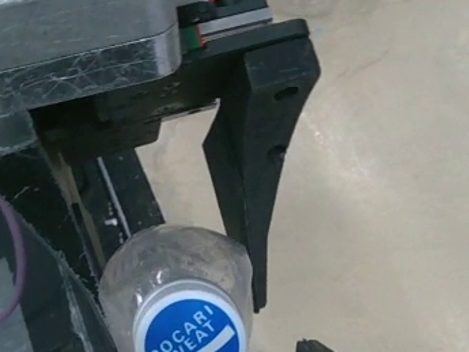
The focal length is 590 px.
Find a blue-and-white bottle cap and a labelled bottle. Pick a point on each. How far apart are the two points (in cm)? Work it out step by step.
Blue-and-white bottle cap: at (190, 341), depth ≈ 15.1 cm
Labelled bottle: at (174, 294), depth ≈ 15.3 cm
Gap in the image plane ≈ 1.3 cm
Depth gap = 15.3 − 15.1 = 0.2 cm
Straight-line distance = √(gap in the image plane² + depth gap²) = √(1.3² + 0.2²) = 1.3 cm
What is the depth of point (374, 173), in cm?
43.7
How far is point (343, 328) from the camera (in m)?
0.42
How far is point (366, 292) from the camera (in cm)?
41.8
